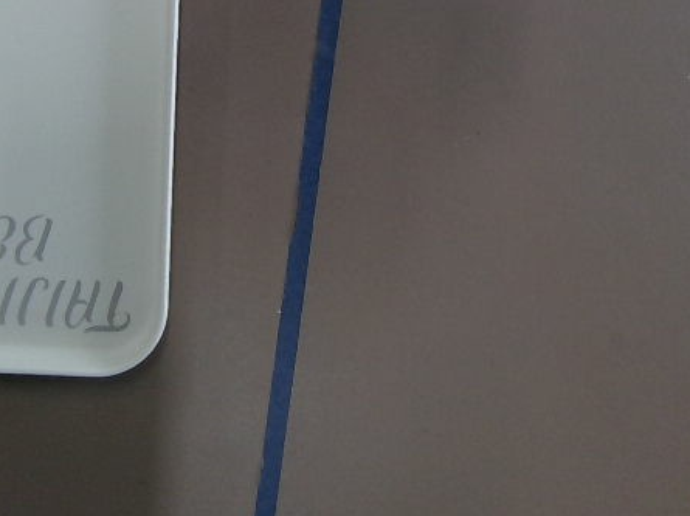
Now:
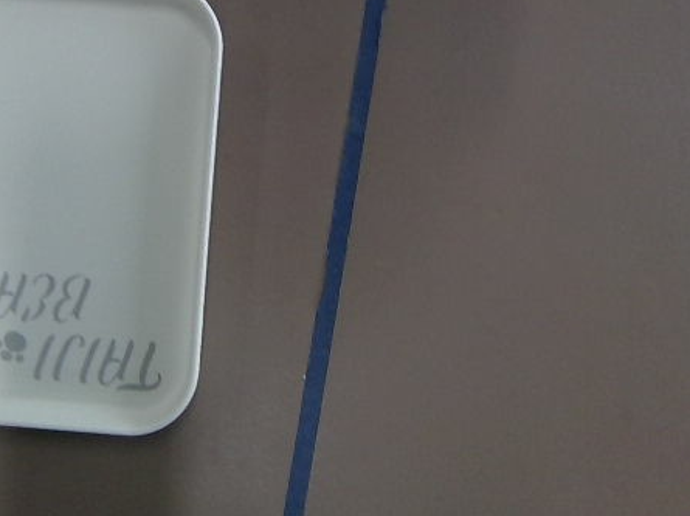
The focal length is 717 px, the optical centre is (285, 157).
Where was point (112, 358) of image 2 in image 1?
[78, 300]
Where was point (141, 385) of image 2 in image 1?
[110, 325]
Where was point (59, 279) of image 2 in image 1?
[19, 221]
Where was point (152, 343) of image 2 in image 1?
[119, 283]
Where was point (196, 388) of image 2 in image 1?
[165, 327]
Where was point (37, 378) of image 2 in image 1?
[2, 323]
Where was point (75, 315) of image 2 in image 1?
[37, 257]
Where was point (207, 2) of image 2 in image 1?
out of view
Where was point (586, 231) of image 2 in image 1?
[568, 154]
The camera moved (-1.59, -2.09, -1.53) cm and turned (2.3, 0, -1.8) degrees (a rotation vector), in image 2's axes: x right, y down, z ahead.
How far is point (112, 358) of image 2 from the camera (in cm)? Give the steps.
Same point in image 1: (78, 300)
Lens distortion: small
Without the rotation = (78, 300) rotated by (-2.3, 0, 1.8) degrees = (71, 324)
Parallax in x = 71 - 112 = -41 px
Pixels from centre = 71 - 285 = -214 px
Depth = (focal length · move right - pixels from centre · move ahead) / parallax = (717 · (-1.59) - (-214) · (-1.53)) / (-41) = (-1140.03 - 327.42) / (-41) = -1467.45 / (-41) = 35.8 cm
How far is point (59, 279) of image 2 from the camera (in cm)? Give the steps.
Same point in image 1: (19, 221)
Lens distortion: small
Without the rotation = (19, 221) rotated by (-2.3, 0, 1.8) degrees = (16, 242)
Parallax in x = 16 - 59 = -43 px
Pixels from centre = 16 - 285 = -269 px
Depth = (focal length · move right - pixels from centre · move ahead) / parallax = (717 · (-1.59) - (-269) · (-1.53)) / (-43) = (-1140.03 - 411.57) / (-43) = -1551.6 / (-43) = 36.1 cm
